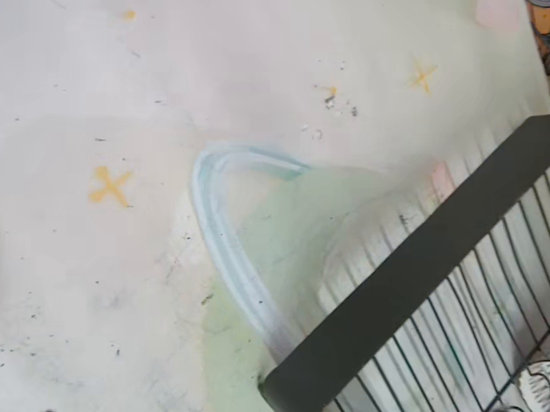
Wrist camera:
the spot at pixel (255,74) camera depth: 24.7 cm
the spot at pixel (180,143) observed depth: 23.2 cm
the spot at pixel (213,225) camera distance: 24.4 cm
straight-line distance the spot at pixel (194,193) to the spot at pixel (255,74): 7.3 cm
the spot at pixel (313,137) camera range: 26.7 cm
